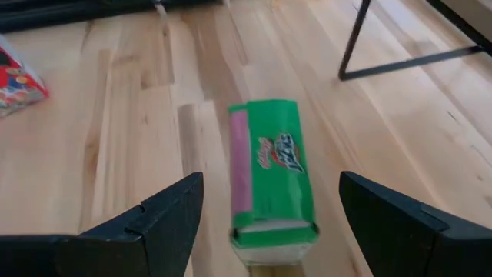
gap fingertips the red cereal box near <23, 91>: 13.5 inches
